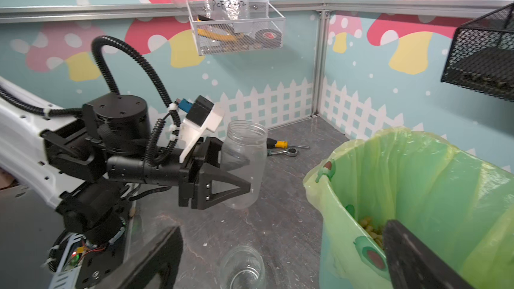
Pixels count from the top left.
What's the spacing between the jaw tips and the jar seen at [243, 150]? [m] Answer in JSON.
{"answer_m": 0.219}
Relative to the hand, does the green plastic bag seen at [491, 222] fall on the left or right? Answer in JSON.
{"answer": "right"}
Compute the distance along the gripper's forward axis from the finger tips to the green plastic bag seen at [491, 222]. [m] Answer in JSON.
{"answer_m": 0.111}
